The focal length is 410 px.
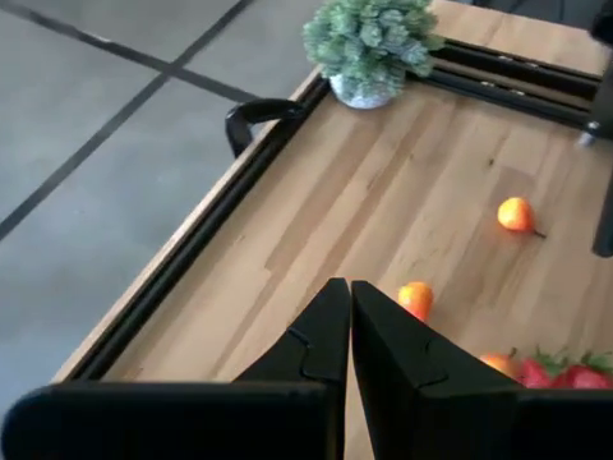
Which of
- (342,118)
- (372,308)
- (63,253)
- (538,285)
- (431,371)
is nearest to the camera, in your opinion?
(431,371)

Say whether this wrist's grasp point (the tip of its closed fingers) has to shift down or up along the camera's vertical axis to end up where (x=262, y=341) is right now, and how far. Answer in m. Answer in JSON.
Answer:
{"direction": "down", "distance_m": 0.087}

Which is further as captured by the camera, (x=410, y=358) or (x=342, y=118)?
(x=342, y=118)

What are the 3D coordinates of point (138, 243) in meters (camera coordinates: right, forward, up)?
(-0.596, 1.467, -0.048)

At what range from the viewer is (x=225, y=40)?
6.919 ft

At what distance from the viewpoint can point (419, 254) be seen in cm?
42.2

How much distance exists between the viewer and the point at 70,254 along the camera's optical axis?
58.18 inches

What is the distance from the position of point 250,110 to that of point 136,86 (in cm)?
174.9

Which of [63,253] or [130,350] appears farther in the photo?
[63,253]

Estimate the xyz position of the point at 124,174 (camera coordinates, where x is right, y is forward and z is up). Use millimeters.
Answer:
(-731, 1659, 223)

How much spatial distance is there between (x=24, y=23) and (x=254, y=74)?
1563 mm

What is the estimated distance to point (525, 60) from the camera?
1.700ft

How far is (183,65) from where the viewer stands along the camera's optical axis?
2.034 metres

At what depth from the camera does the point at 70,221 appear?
5.112 feet

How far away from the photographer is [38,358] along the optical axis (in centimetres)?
127.8

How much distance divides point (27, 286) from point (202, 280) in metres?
1.318

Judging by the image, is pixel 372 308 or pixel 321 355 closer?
pixel 321 355

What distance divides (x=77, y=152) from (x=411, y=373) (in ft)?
6.610

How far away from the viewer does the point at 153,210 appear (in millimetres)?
1542

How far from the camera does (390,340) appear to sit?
0.072 meters

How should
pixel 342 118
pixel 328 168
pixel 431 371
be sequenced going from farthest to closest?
pixel 342 118, pixel 328 168, pixel 431 371

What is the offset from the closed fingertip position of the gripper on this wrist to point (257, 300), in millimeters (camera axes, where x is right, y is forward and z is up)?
(-60, 307, -51)

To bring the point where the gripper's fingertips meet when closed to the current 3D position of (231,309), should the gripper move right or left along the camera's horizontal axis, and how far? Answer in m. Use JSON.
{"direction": "left", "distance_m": 0.086}

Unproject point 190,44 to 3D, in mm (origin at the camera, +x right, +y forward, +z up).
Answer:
(-597, 2132, 959)

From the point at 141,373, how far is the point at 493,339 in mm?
329

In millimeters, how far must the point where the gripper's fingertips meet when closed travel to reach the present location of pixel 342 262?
320
